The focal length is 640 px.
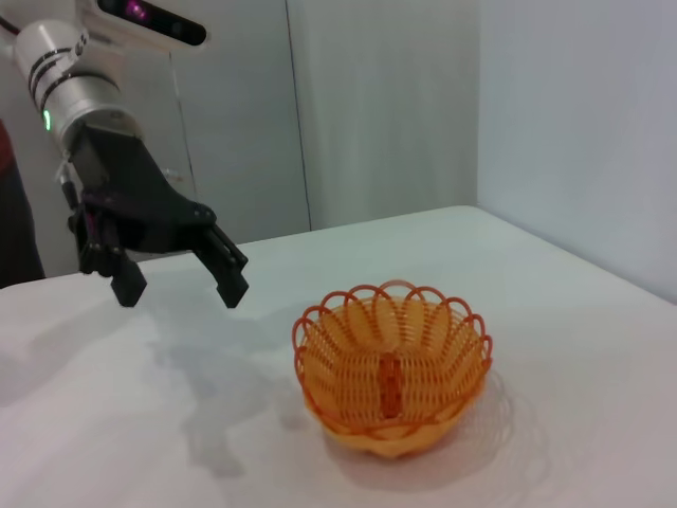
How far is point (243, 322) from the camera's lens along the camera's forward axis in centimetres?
60.5

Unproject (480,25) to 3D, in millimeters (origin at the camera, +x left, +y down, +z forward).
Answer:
(-165, -281, 788)

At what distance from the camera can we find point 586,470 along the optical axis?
40.2 centimetres

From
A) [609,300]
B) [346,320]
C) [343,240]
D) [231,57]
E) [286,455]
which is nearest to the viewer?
[286,455]

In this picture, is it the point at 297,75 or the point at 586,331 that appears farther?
the point at 297,75

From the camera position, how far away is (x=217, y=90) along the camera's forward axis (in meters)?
1.576

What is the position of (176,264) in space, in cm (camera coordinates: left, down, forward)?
(19.7, 1.0, 74.6)

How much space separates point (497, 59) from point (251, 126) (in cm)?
97.4

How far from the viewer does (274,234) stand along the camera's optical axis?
1.777 m

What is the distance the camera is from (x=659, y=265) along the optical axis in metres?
0.597

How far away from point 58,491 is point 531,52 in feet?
1.997

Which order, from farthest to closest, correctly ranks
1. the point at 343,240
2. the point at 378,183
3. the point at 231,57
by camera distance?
1. the point at 231,57
2. the point at 378,183
3. the point at 343,240

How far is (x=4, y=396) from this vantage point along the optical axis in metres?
0.509

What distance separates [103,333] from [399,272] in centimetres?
30.4

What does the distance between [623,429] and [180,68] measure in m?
1.355

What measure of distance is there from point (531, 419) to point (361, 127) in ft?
3.160

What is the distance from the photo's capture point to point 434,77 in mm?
1032

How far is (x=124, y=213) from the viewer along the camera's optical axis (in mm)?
362

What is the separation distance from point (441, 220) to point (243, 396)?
1.412 ft

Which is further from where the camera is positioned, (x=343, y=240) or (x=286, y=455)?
(x=343, y=240)

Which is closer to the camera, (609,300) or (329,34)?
(609,300)

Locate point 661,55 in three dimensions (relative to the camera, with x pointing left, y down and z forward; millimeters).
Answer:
(-265, -168, 543)

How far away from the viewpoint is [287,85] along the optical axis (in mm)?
1625
